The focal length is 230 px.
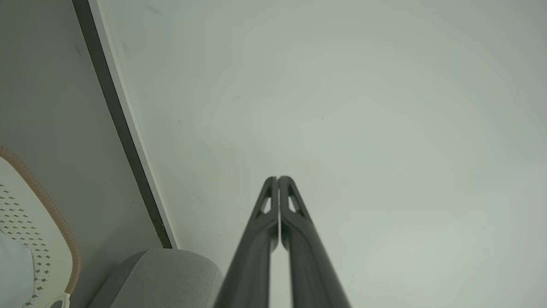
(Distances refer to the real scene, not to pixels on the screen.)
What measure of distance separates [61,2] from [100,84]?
7.68 inches

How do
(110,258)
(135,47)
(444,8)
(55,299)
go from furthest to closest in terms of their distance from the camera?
(110,258) > (135,47) > (444,8) > (55,299)

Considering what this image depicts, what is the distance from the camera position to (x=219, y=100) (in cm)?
63.4

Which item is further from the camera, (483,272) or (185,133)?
(483,272)

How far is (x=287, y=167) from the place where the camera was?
2.390ft

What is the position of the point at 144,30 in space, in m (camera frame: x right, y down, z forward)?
(-0.316, -0.303, 0.556)

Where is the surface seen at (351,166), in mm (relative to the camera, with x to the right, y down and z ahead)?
(248, 40, 717)

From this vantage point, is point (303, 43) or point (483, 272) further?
point (483, 272)

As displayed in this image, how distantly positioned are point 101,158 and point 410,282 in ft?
4.308

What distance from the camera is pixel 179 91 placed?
2.054 ft

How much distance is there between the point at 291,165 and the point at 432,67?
454mm

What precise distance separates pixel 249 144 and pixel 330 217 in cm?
40.9

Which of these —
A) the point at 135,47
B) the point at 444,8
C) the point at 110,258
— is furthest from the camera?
the point at 110,258

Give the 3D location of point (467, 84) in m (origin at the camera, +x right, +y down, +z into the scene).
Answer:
(0.506, -0.183, 0.581)

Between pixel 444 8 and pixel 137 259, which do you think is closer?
pixel 444 8

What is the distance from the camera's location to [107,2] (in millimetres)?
528

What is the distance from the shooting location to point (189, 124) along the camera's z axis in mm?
671

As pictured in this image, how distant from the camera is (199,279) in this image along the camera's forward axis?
1.958ft

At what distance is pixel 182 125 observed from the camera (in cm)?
67.5

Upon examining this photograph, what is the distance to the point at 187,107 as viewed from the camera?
2.124ft

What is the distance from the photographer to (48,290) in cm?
35.2

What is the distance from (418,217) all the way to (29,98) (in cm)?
114.3

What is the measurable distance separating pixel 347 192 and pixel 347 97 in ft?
1.079
